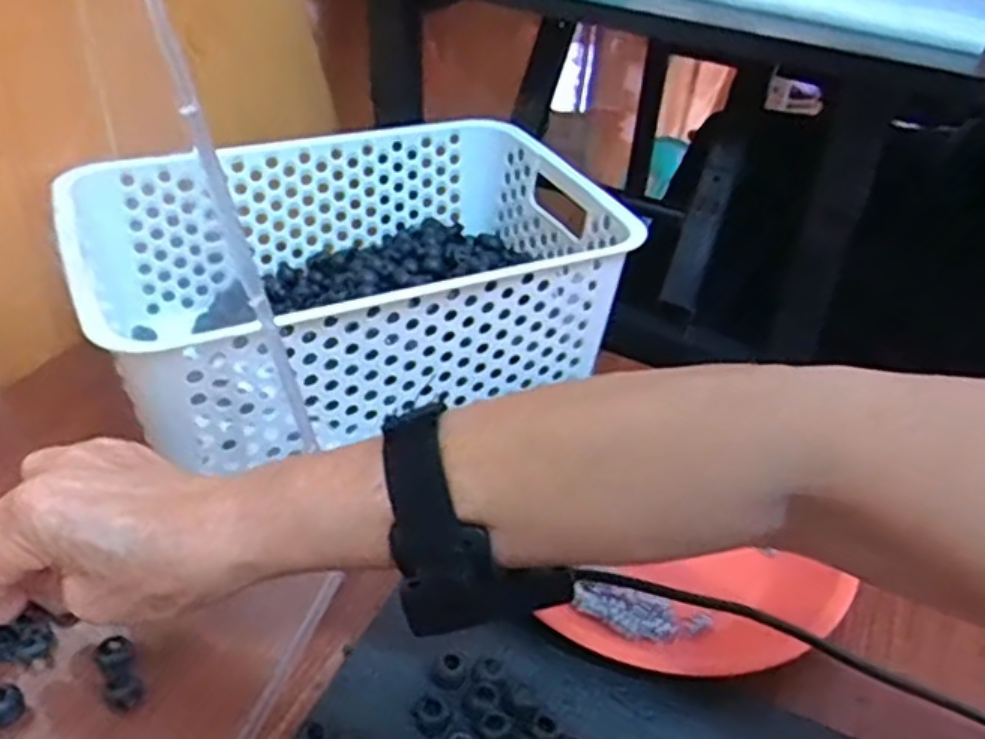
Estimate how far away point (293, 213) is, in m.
0.486
